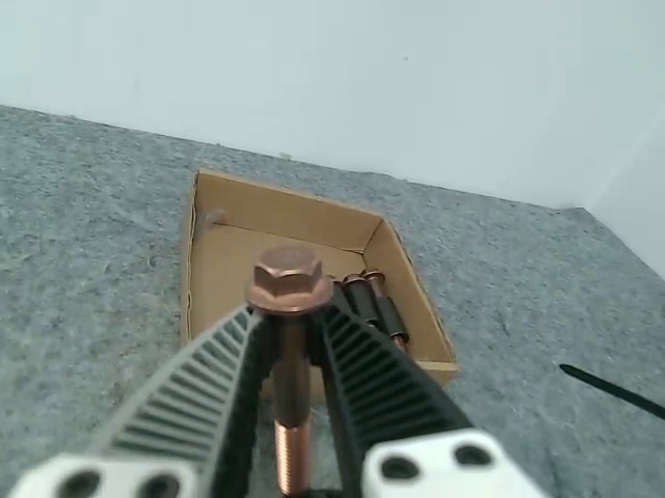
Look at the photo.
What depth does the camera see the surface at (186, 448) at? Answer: 3.2 inches, roughly.
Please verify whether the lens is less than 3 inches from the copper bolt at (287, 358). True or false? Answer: False
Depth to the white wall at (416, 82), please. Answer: Depth: 24.2 inches.
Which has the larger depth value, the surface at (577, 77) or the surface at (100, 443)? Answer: the surface at (577, 77)
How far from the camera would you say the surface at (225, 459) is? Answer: Roughly 3.3 inches.
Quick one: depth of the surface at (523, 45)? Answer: Close to 24.0 inches.
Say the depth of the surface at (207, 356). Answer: Looks like 4.1 inches.
